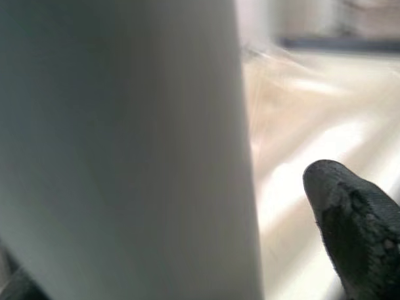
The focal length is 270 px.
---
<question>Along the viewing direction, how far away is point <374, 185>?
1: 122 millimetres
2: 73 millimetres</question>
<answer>2</answer>
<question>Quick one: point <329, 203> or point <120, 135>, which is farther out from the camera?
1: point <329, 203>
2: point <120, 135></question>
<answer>1</answer>
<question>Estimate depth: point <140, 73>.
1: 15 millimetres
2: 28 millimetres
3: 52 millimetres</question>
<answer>3</answer>
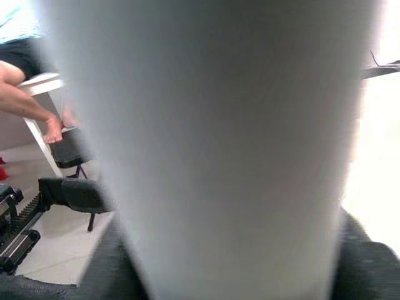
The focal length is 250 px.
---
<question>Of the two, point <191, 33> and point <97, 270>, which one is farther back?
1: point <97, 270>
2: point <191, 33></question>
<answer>1</answer>
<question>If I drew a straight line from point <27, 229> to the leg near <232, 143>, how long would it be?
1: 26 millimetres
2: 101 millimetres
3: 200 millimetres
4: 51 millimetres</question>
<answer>3</answer>
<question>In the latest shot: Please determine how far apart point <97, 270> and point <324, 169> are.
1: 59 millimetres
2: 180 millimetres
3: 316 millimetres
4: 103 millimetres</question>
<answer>1</answer>
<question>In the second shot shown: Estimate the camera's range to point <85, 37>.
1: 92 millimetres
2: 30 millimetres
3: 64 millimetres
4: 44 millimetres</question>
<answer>4</answer>
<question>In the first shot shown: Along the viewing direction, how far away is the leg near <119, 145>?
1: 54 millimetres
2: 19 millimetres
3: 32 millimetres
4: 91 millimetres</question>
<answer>1</answer>
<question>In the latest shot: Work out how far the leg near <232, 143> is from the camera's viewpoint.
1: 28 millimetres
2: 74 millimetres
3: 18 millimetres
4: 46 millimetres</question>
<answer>4</answer>
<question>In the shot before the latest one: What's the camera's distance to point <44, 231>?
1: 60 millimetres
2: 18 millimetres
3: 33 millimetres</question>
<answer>1</answer>
